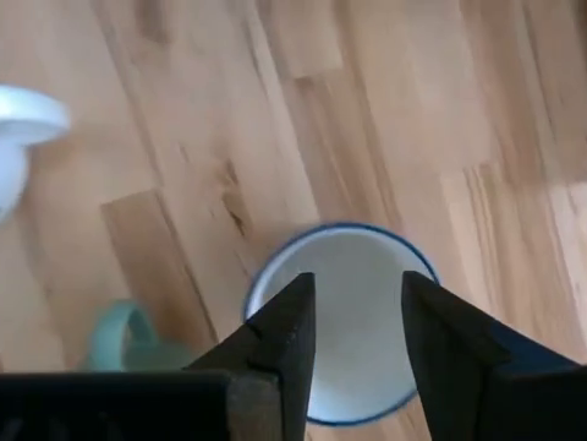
From the fingertips, how far forward (along the gripper axis) is the blue-rimmed mug @ [346, 260]?
A. 10.2 cm B. 14.3 cm C. 5.1 cm D. 7.2 cm
-> C.
State the lateral offset of the blue-rimmed mug @ [346, 260] with respect to the gripper tips.
-> 0.1 cm left.
